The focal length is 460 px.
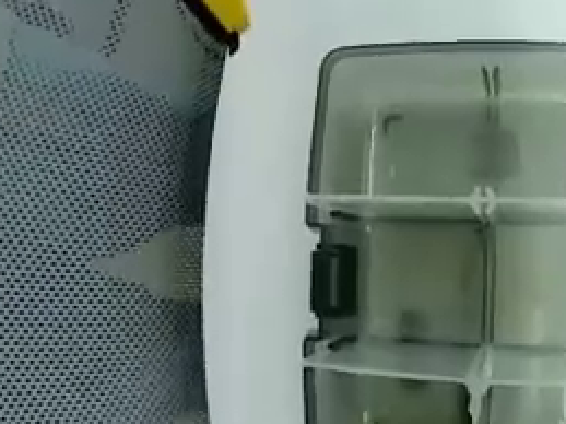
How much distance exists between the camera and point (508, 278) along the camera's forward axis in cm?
16.0

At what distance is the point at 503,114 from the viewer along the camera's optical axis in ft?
0.551

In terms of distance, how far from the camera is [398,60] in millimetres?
153

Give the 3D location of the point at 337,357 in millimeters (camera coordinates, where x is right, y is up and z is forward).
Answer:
(16, -47, 145)

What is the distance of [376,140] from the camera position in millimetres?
192

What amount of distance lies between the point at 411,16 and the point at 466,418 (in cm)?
17.9

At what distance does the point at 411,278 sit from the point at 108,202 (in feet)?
0.541

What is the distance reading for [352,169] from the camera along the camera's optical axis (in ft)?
0.596

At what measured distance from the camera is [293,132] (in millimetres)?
214

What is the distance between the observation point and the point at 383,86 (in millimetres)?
174

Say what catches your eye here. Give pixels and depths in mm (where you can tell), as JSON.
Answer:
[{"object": "clear divider", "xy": [475, 416]}, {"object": "box", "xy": [488, 276], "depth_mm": 164}]

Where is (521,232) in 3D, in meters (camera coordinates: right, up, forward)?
(0.091, -0.008, 0.160)

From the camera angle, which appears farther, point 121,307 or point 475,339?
point 121,307

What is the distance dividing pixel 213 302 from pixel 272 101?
3.93 inches

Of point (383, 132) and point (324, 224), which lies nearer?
point (324, 224)

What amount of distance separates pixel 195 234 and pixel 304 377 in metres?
0.134

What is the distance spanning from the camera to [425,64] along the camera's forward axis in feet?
0.504

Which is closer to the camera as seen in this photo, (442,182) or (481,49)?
(481,49)
